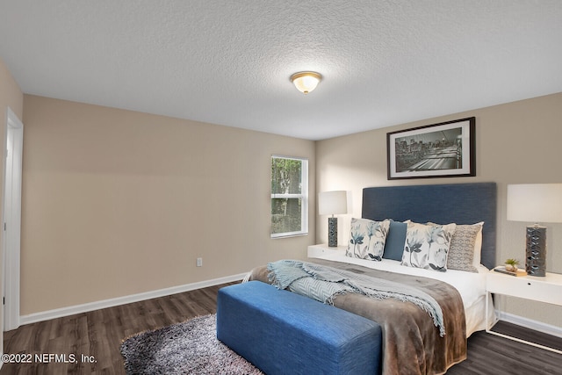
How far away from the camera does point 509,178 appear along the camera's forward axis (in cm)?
325

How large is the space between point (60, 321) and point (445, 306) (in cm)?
367

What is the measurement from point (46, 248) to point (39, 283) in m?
0.36

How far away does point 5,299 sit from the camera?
9.49 feet

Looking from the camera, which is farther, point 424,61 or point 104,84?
point 104,84

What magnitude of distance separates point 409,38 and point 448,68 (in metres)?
0.68

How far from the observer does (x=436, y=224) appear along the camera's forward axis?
3641 mm

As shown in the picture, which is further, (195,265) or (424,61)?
(195,265)

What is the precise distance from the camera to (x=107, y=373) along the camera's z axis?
7.19 ft

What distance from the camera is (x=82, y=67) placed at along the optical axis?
2465 millimetres

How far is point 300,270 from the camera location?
2.78m

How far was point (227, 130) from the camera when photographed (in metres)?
4.52

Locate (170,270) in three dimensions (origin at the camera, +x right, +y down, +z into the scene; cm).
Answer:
(-146, 109, 395)

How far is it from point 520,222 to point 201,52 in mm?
3550

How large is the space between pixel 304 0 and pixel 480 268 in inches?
125

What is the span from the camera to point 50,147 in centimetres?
319

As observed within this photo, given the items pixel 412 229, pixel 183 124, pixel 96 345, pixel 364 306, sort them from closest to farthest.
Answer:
pixel 364 306 < pixel 96 345 < pixel 412 229 < pixel 183 124

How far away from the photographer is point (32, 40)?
2.05 meters

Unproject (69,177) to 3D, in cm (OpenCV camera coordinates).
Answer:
(-233, -11, 329)

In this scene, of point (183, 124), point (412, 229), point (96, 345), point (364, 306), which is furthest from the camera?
point (183, 124)

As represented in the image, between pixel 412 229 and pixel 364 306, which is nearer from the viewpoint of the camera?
pixel 364 306

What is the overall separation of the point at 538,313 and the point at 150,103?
4.68 m

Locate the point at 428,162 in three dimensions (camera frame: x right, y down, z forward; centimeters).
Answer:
(195, -33, 394)
